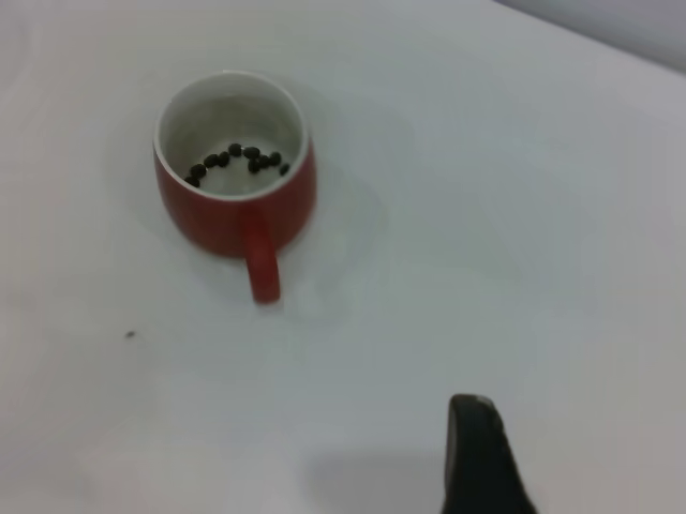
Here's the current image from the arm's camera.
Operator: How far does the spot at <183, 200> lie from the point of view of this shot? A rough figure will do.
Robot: 0.35 m
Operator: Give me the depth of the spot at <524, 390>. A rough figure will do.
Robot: 0.40 m
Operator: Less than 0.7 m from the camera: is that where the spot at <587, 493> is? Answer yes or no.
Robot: Yes
